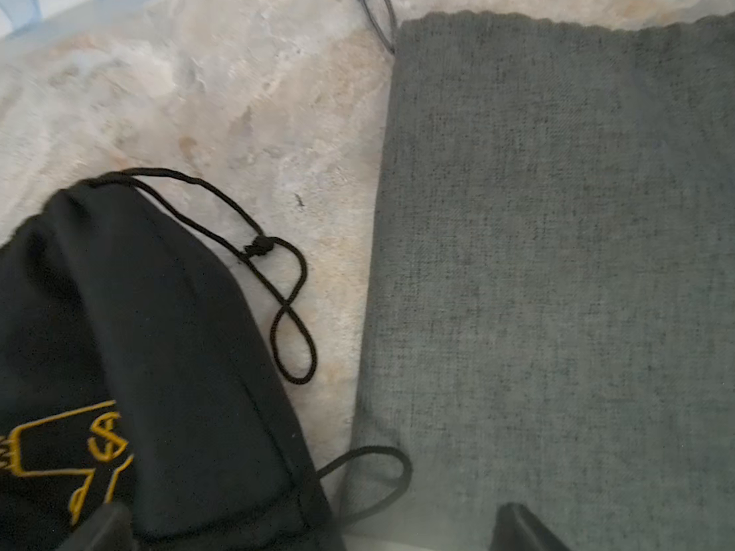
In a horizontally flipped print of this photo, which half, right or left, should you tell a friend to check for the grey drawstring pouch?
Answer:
left
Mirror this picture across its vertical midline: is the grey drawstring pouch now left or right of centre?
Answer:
left
